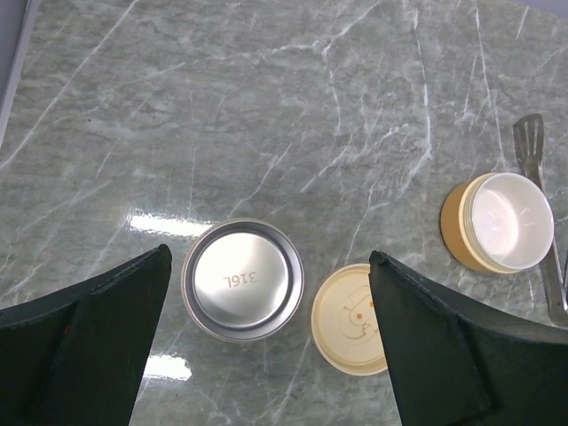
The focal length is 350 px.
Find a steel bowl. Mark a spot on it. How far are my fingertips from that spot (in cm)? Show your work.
Where the fingertips would meet: pixel (269, 256), depth ≈ 14.9 cm
Steel bowl: pixel (243, 271), depth ≈ 36.0 cm
Forward = object depth − fingertip depth = 36.0 − 14.9 = 21.1 cm
Right of the fingertips ≈ -3.5 cm
Down from the fingertips ≈ 4.0 cm
Distance = √(forward² + right² + down²) = √(21.1² + (-3.5)² + 4.0²) = 21.8 cm
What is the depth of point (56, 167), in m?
0.349
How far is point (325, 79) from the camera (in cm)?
42.6
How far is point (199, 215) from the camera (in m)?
0.371
